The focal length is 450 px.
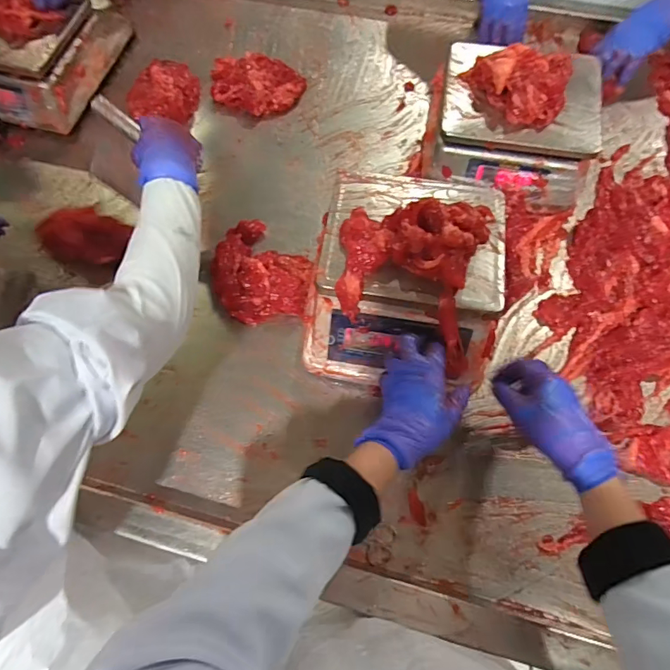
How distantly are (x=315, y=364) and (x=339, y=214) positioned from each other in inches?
7.32

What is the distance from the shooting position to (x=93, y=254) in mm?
659

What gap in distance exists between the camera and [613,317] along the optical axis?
2.063 feet

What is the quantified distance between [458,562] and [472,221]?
1.265 feet

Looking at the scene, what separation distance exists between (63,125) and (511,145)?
0.734 meters

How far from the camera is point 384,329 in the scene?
1.727 ft

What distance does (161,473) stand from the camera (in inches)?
23.00

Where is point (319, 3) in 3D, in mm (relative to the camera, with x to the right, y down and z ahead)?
(-31, -649, 880)

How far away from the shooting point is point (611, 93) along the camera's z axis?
30.72 inches

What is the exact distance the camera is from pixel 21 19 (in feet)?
2.306

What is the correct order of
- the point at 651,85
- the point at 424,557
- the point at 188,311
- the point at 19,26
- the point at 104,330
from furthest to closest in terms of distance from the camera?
the point at 651,85 > the point at 19,26 > the point at 424,557 > the point at 188,311 > the point at 104,330

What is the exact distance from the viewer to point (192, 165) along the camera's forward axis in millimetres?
545

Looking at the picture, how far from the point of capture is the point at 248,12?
2.887 ft

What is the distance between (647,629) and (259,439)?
41.4 centimetres

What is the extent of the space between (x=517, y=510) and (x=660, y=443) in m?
0.202

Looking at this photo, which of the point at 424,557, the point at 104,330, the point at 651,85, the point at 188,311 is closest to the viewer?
the point at 104,330

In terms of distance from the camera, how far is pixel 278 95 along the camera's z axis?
0.785 m

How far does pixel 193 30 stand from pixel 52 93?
30.8cm

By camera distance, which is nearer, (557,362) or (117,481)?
(117,481)

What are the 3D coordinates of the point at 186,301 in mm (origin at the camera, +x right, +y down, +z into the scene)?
(-148, -34, 450)

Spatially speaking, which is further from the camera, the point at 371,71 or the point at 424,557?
the point at 371,71

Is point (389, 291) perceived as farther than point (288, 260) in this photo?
No

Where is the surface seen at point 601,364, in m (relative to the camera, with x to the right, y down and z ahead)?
(0.358, 0.040, 0.602)
